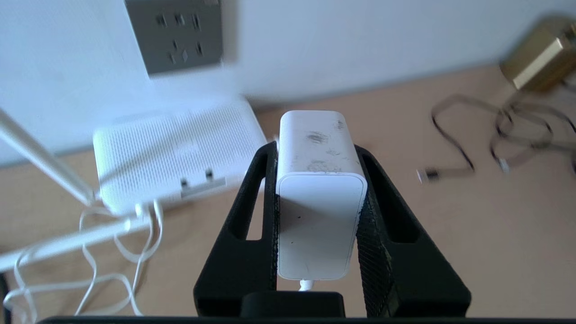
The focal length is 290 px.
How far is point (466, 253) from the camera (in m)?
0.417
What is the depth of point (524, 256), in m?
0.429
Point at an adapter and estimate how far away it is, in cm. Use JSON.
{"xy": [321, 198], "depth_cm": 10.4}
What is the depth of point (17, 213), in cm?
34.7
